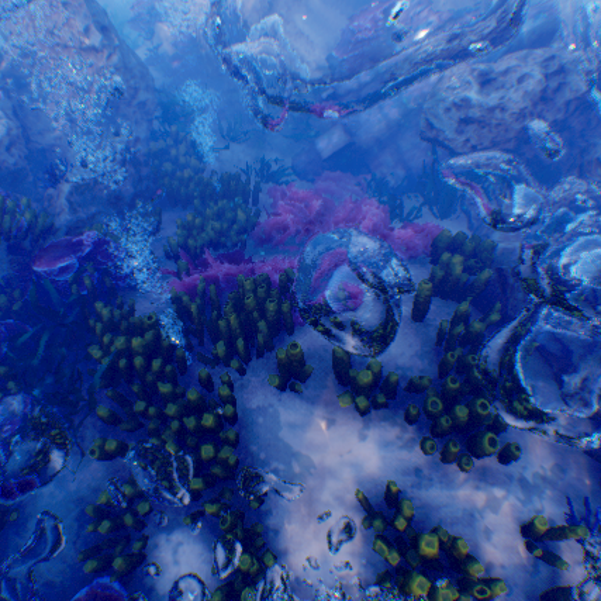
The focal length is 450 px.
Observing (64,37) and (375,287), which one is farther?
(64,37)

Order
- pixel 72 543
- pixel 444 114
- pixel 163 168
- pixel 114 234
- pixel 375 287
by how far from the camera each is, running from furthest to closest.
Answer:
pixel 163 168 > pixel 444 114 > pixel 114 234 > pixel 375 287 > pixel 72 543

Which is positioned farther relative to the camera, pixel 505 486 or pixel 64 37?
pixel 64 37

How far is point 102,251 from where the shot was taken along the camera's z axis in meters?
6.63

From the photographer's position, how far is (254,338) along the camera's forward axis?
6.17 metres

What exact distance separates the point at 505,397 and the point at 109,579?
191 inches

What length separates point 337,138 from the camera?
11.2m

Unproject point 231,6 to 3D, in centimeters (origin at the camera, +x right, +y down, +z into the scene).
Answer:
(-193, -803, 1208)

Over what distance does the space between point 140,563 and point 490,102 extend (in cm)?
889

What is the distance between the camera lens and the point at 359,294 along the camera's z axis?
22.1 ft

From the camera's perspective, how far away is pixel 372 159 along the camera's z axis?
11.5 metres

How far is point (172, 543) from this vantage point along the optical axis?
15.7ft

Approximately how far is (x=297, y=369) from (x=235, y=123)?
31.6 feet

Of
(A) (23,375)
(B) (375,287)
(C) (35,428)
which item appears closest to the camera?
(C) (35,428)

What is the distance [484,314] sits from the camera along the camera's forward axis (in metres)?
6.26

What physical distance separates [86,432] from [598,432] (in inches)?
223

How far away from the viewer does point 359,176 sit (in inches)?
463

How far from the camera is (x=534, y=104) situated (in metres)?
8.53

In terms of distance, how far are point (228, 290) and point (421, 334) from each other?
2.80 meters

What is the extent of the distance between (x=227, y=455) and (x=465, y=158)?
8.85 metres

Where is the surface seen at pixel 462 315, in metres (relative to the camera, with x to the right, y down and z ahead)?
(1.98, 0.19, 5.90)

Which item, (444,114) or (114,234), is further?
(444,114)

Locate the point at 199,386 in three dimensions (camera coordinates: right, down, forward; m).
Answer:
(-1.30, 1.08, 5.59)
